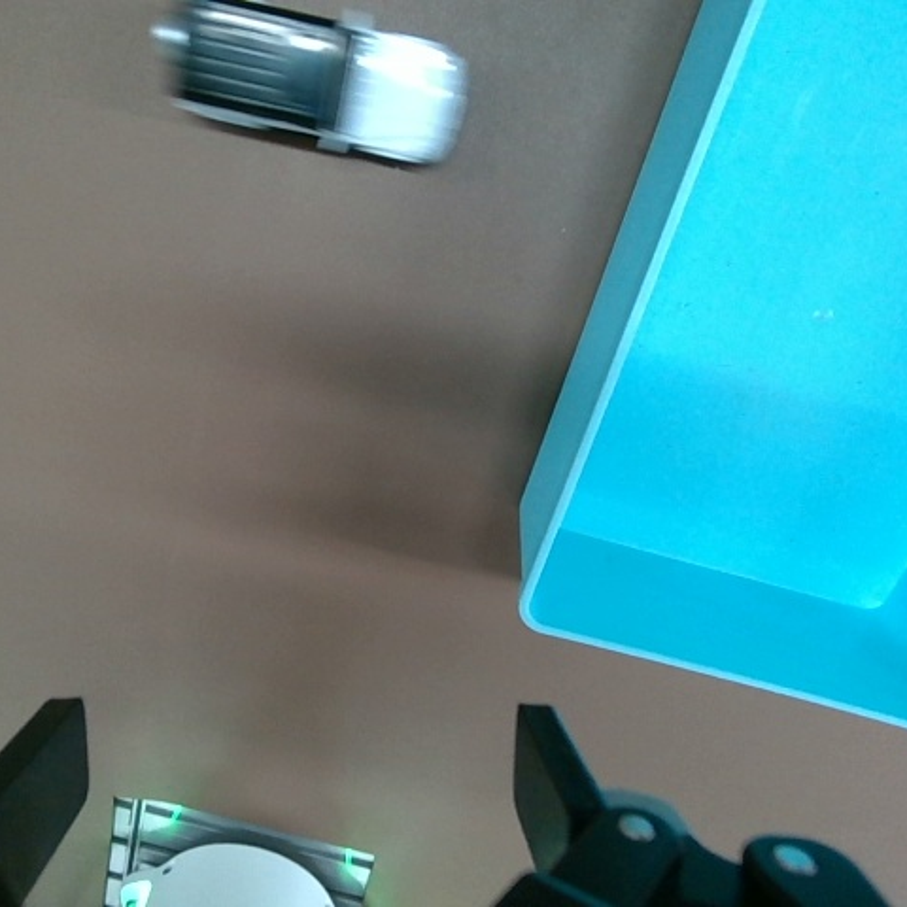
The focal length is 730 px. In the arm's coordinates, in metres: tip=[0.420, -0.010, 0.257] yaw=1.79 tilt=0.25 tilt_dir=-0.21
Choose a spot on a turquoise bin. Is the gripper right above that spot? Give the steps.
Turquoise bin: at (739, 511)
Spot straight below the gripper: (378, 408)
Offset right in the picture ≈ 0.202 m
Offset up in the picture ≈ -0.057 m
Picture right, in the arm's axes = (cos(yaw), sin(yaw)) = (cos(1.79), sin(1.79)) = (-0.217, 0.976)
Picture up, in the arm's axes = (-sin(yaw), cos(yaw)) = (-0.976, -0.217)
Move = offset right × picture right + offset up × picture up = 0.202 × (-0.217, 0.976) + (-0.057) × (-0.976, -0.217) = (0.012, 0.210) m
Target = tip + move = (0.420, -0.010) + (0.012, 0.210) = (0.432, 0.200) m
Length of the move = √(0.012² + 0.210²) = 0.210 m
Lined up (within 0.02 m)? 0.210 ≥ 0.02, so no
